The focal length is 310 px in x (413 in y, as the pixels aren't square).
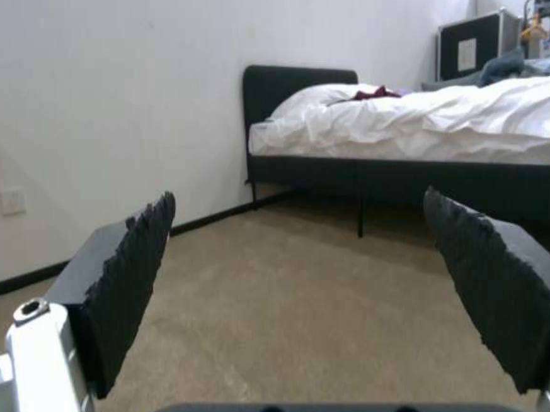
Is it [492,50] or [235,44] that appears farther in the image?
[492,50]

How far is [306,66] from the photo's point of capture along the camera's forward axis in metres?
2.650

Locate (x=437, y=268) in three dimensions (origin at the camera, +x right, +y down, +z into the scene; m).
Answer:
(0.667, 0.193, 1.254)

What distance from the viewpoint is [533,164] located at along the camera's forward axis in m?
1.085

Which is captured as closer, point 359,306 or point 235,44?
point 359,306

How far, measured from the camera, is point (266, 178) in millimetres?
2207

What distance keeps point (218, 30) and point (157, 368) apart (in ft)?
5.705

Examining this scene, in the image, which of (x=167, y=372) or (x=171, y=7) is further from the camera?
(x=171, y=7)

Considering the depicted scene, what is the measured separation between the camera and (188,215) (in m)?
2.046

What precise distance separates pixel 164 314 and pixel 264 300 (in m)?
0.381

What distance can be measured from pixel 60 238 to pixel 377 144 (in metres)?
1.668

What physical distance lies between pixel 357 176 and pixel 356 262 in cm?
40.4

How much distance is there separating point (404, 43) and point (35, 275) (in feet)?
12.683

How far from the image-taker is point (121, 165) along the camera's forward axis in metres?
1.772

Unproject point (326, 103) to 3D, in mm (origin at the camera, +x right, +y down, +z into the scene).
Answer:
(349, -518, 2058)

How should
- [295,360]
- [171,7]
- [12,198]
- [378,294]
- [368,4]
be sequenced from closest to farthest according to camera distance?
[295,360], [378,294], [12,198], [171,7], [368,4]

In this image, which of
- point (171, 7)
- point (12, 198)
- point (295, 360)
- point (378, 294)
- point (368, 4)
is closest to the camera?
point (295, 360)

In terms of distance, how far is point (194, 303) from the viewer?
122.7cm

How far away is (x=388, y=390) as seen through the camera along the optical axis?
0.754 m

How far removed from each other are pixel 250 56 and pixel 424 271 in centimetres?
165.8

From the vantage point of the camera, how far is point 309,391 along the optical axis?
2.550ft

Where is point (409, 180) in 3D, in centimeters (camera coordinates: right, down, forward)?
(63.4, -9.2, 143.6)

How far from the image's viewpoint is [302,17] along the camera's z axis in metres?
2.586
